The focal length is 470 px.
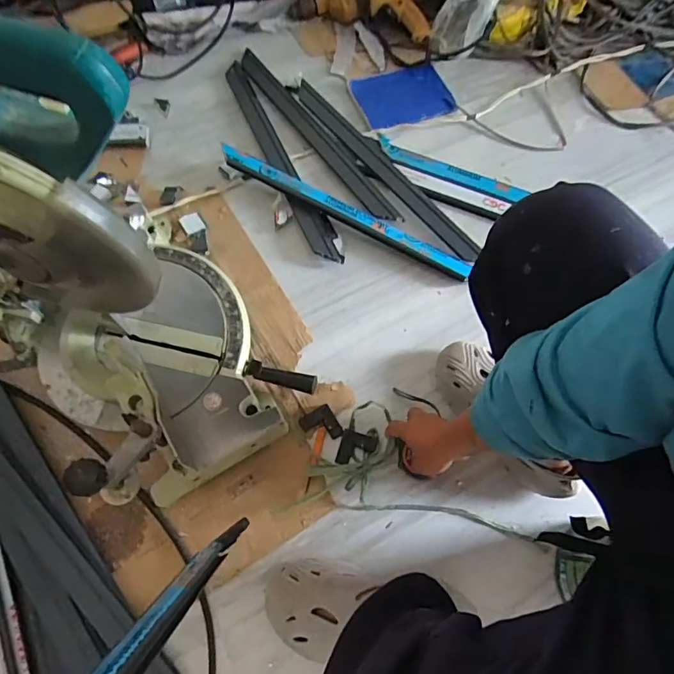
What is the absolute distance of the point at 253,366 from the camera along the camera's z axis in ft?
2.38

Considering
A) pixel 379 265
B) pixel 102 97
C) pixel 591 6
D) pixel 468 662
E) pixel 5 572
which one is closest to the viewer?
pixel 468 662

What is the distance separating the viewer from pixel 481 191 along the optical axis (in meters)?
0.93

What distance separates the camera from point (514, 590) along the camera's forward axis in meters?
0.67

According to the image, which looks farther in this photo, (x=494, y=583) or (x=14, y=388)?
(x=14, y=388)

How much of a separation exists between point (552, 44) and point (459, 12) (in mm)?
232

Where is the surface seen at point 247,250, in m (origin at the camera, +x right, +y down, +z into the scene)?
(-0.167, -0.160, 0.880)

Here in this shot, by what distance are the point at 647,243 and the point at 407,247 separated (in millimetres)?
506

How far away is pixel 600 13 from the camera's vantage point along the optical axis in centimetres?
114.5

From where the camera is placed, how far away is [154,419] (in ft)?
1.99

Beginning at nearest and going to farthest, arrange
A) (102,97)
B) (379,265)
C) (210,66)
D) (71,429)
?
(102,97) < (71,429) < (379,265) < (210,66)

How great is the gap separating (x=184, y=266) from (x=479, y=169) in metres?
0.62

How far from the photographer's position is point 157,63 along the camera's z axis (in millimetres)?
1047

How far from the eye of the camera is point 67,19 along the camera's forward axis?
0.94 meters

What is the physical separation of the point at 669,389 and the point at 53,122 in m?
0.52

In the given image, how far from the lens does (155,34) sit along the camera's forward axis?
1023 mm

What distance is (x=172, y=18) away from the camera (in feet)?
3.33

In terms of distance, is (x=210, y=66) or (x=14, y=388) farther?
(x=210, y=66)

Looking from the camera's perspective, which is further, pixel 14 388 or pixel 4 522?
pixel 14 388

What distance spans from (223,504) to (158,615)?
433 millimetres

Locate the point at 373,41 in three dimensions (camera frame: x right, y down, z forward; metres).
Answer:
(0.083, -0.678, 1.086)

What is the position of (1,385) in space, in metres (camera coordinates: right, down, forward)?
(-0.524, 0.076, 0.739)

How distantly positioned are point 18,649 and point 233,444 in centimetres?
37.7
